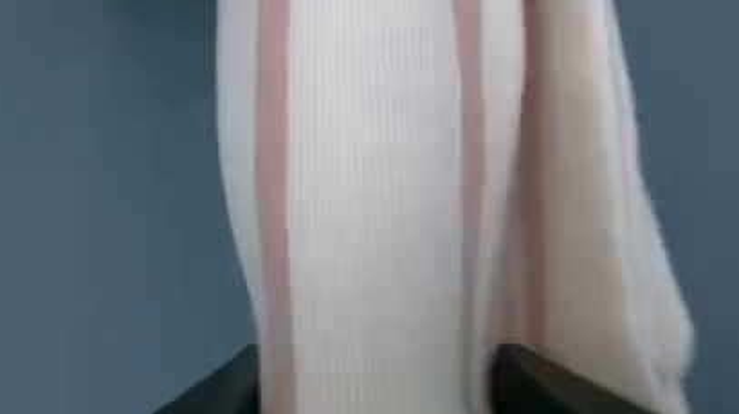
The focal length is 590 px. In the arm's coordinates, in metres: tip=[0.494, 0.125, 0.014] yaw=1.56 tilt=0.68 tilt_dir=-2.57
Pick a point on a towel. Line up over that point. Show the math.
Towel: at (386, 211)
Going straight down, the gripper lands at: (392, 366)
Error right in the image ≈ 0.007 m
Error up in the image ≈ 0.023 m
Image right, in the arm's axes = (cos(yaw), sin(yaw)) = (cos(1.56), sin(1.56)) = (0.011, 1.000)
Image up, in the arm's axes = (-sin(yaw), cos(yaw)) = (-1.000, 0.011)
Move = error right × image right + error up × image up = 0.007 × (0.011, 1.000) + 0.023 × (-1.000, 0.011) = (-0.023, 0.007) m
Target = tip + move = (0.494, 0.125) + (-0.023, 0.007) = (0.471, 0.132) m
Distance to move = √((-0.023)² + 0.007²) = 0.024 m
Already lined up (within 0.02 m)? 0.024 ≥ 0.02, so no
